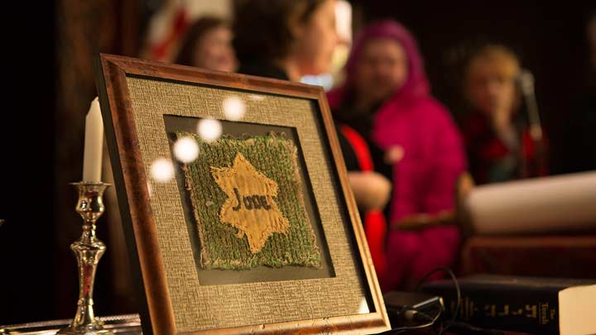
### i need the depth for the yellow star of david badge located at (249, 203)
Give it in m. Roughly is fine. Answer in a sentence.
The depth of the yellow star of david badge located at (249, 203) is 1.03 metres.

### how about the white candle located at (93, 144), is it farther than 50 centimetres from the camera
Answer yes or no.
Yes

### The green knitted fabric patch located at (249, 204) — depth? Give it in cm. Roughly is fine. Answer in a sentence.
The green knitted fabric patch located at (249, 204) appears at a camera distance of 103 centimetres.

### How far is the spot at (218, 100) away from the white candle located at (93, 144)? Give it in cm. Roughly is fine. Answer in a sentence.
Taking depth into account, the spot at (218, 100) and the white candle located at (93, 144) are 14 centimetres apart.

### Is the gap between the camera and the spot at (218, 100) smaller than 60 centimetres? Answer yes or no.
No

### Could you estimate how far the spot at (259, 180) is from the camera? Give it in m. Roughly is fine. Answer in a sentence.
Relative to the camera, the spot at (259, 180) sits at a depth of 1.05 metres.

